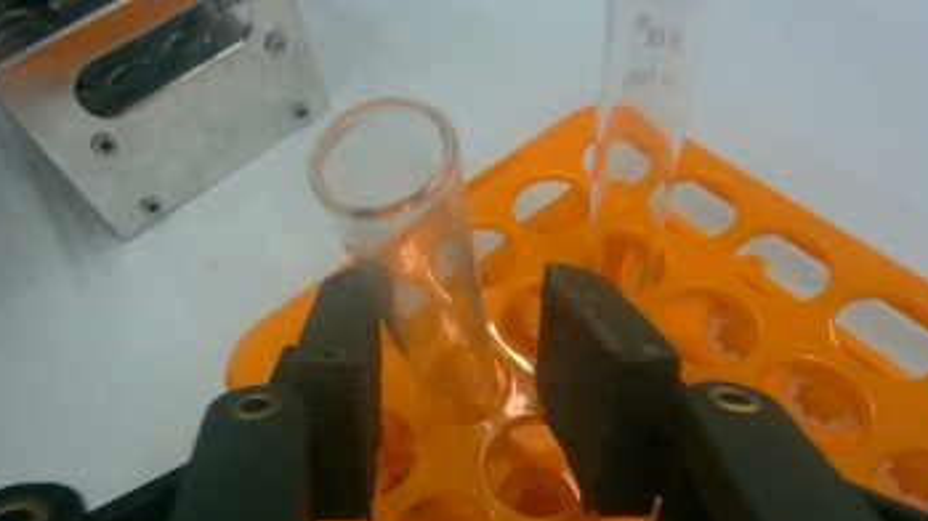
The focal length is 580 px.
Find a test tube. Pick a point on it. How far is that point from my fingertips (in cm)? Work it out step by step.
Where the fingertips would meet: pixel (465, 352), depth ≈ 11.2 cm
Test tube: pixel (652, 27), depth ≈ 8.5 cm
Forward = object depth - fingertip depth = 8.5 - 11.2 = -2.7 cm
Right of the fingertips ≈ 2.6 cm
Down from the fingertips ≈ -4.9 cm
Total distance = √(forward² + right² + down²) = √((-2.7)² + 2.6² + (-4.9)²) = 6.2 cm
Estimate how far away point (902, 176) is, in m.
0.183
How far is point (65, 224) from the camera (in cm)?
23.5
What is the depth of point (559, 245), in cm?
13.1
